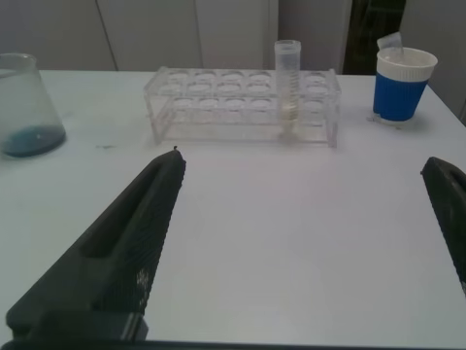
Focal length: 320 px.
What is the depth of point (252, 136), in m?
0.425
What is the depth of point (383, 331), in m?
0.231
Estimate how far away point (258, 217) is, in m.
0.316
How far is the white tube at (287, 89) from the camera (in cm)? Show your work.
True size ≈ 12.5 cm
Opposite edges: (287, 40), (287, 141)
Size in pixels = 141 − 40 = 101 px
Distance = focal length × true size / size in pixels = 320 × 12.5 / 101 = 39.6 cm
